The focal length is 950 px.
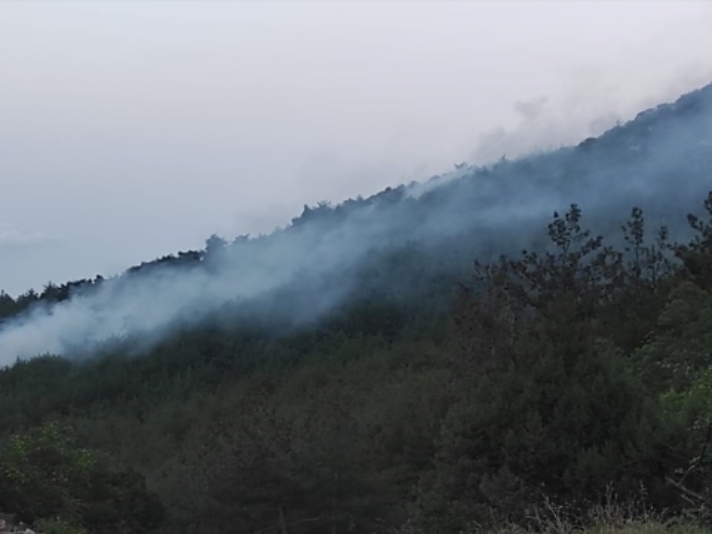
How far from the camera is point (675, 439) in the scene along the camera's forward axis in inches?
411

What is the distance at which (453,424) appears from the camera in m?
11.5

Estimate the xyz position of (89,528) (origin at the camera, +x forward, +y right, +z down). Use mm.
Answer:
(24449, -6819, 6707)

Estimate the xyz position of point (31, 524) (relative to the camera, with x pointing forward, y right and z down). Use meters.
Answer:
(19.19, -6.51, 5.17)

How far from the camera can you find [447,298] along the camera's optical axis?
68646 millimetres

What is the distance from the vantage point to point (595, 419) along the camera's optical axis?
1067 centimetres

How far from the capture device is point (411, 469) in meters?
26.9

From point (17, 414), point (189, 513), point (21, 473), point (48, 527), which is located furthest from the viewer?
point (17, 414)

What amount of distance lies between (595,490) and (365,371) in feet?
154

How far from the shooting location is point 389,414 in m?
36.0

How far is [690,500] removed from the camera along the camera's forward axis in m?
8.25

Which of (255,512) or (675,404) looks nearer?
(675,404)

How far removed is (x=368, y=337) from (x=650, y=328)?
1616 inches

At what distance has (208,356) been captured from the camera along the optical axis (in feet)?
234

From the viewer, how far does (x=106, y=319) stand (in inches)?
2979

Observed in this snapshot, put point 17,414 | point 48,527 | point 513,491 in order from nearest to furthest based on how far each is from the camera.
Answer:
point 513,491 → point 48,527 → point 17,414

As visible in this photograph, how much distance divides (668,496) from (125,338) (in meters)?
66.4

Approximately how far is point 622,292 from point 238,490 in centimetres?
1654

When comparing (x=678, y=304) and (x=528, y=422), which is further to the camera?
(x=678, y=304)

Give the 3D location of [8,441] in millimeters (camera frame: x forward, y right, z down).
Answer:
(23777, -8651, 4336)

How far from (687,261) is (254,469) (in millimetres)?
16240

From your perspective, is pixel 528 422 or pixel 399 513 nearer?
pixel 528 422

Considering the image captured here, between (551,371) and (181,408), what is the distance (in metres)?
50.2
